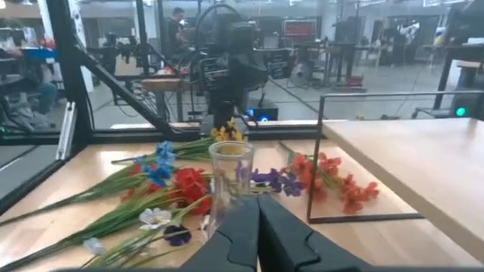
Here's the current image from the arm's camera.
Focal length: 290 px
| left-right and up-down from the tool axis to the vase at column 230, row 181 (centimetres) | 1.0 to the left; 6.2 down |
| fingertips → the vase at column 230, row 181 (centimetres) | 17.2 |
